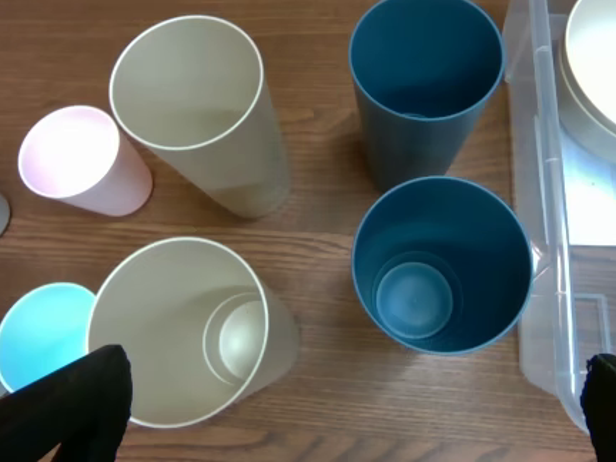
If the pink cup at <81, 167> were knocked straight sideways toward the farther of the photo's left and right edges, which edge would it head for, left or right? right
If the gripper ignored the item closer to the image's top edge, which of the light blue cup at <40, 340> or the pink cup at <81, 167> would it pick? the light blue cup
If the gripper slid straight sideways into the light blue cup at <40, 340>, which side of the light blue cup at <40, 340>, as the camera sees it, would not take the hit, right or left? left
